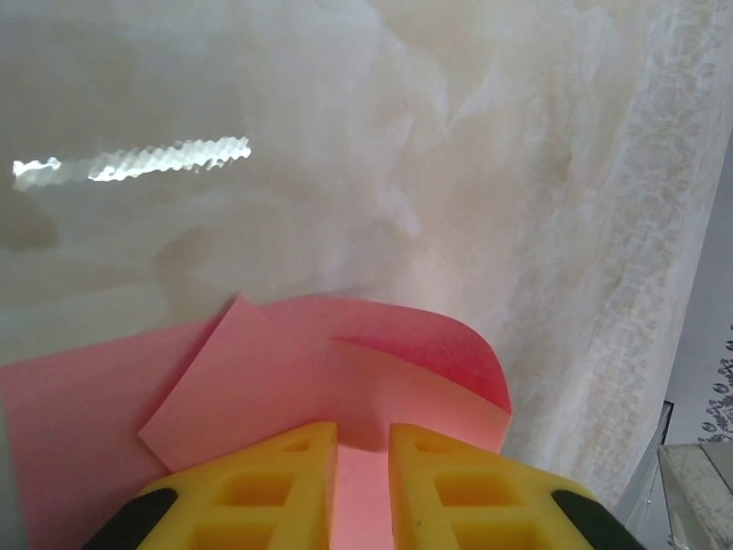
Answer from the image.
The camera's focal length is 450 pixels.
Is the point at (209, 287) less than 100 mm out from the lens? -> yes
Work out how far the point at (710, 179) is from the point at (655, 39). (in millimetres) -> Best guess: 265 mm.
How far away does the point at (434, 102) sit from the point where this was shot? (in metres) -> About 0.095 m from the camera.
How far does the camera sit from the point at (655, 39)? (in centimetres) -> I'd say 19.1 cm.
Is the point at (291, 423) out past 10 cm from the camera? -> no
